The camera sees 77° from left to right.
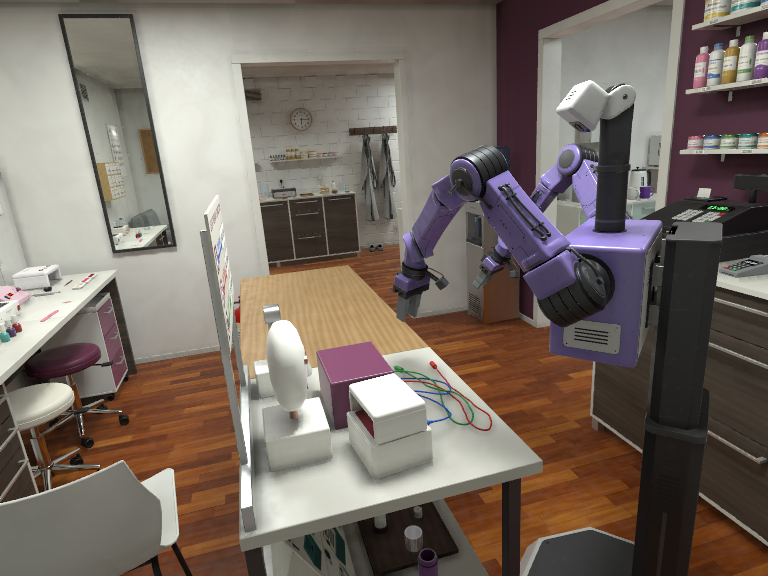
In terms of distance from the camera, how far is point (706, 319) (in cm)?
92.6

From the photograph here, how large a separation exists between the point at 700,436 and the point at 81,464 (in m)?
2.660

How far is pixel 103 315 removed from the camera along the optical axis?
3028mm

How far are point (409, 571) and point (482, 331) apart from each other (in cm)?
272.6

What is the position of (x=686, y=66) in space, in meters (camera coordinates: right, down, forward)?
(1.399, -1.024, 2.239)

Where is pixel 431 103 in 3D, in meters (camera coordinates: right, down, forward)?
(0.368, -1.431, 3.755)

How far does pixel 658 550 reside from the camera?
107.8 centimetres

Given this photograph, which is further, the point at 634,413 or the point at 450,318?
the point at 450,318

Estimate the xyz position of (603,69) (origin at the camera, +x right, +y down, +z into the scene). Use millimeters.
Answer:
(1850, -1842, 4082)

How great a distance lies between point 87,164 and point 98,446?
6.043ft

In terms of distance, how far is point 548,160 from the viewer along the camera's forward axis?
3432 mm

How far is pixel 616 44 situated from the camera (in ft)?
13.311

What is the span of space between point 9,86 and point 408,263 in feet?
10.488

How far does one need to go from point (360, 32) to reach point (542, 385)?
273.3cm

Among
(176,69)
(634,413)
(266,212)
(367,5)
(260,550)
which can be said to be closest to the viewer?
(260,550)

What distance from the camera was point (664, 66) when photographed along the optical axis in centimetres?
423.4

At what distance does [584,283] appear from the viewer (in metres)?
0.844

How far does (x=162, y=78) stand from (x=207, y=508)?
2.701 meters

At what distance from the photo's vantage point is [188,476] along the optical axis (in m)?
2.296

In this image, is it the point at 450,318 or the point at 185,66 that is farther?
the point at 450,318

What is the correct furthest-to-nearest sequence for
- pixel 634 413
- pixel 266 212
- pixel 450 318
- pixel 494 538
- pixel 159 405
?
pixel 266 212
pixel 450 318
pixel 159 405
pixel 634 413
pixel 494 538

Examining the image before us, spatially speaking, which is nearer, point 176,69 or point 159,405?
point 159,405

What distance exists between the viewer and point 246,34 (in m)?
3.291
